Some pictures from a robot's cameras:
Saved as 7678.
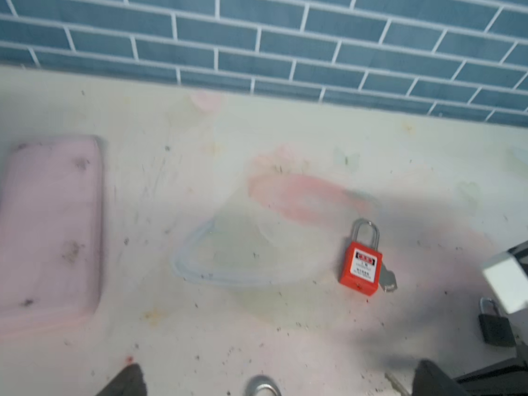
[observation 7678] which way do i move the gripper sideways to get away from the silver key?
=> left
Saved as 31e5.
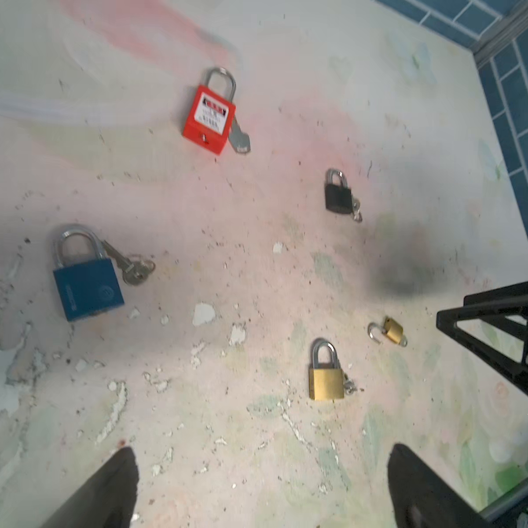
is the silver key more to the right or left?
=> left
